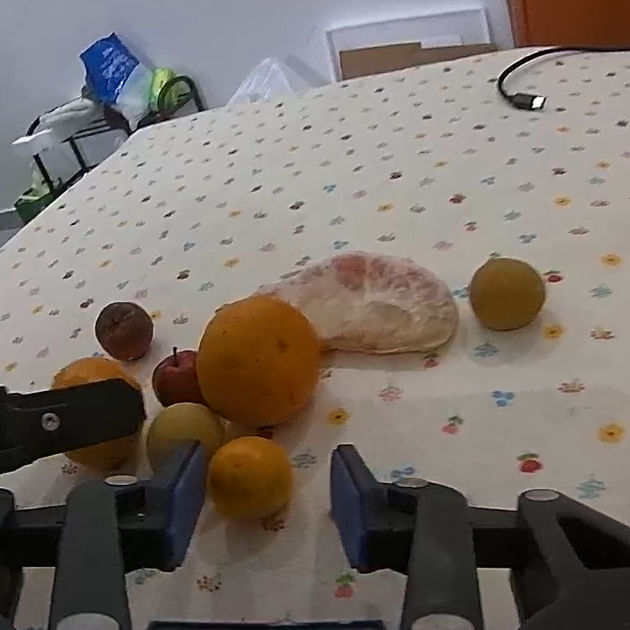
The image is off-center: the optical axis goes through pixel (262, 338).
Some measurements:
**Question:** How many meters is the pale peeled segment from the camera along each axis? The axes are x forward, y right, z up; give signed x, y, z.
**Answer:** (0.214, 0.034, 0.003)

